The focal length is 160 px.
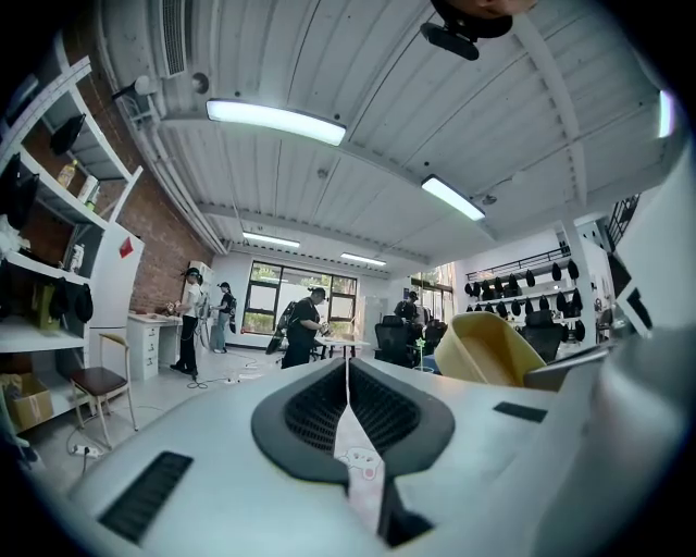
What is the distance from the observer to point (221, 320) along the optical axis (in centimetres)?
327.4

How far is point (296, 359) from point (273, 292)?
3.40 meters

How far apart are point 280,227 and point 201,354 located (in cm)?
323.9

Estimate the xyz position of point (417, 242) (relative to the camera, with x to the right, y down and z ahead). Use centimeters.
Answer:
(169.5, -89.2, 381.6)

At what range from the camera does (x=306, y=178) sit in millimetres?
2171

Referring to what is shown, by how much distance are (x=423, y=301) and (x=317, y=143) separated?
532.2 cm

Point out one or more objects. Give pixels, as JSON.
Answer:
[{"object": "tub", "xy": [496, 348]}]

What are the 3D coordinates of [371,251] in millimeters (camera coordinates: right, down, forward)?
(641, -728, 4452)

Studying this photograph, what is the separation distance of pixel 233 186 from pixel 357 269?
13.905 ft

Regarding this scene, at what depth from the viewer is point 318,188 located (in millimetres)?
2369

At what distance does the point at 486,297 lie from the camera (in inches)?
95.77

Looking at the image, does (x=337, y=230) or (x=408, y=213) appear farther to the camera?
(x=337, y=230)

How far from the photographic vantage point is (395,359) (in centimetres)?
226.4

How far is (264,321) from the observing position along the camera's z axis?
4.77 m

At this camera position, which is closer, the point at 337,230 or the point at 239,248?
the point at 337,230

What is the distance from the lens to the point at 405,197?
240.1cm

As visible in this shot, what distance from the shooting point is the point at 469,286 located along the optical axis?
2.73 metres

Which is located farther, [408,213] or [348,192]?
[408,213]
